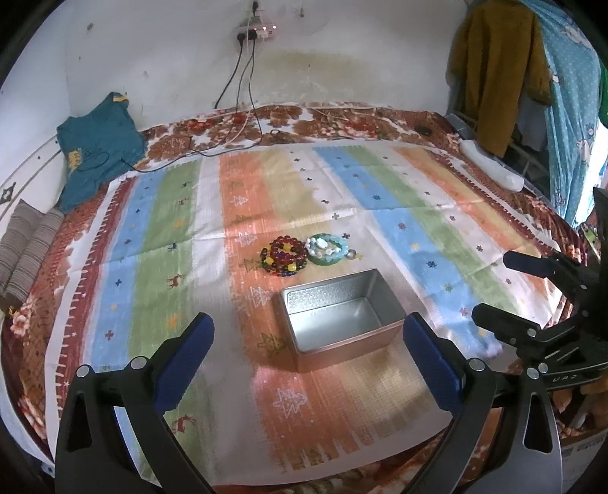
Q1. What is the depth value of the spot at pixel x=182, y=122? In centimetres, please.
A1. 81.2cm.

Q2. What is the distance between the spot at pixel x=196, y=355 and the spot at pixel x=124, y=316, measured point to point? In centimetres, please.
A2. 32.7cm

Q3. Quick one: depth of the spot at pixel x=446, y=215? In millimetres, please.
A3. 544mm.

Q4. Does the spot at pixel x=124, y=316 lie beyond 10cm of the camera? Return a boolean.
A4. True

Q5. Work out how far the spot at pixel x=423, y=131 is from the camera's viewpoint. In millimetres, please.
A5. It's 974mm away.

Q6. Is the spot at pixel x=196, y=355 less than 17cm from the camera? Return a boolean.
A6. True

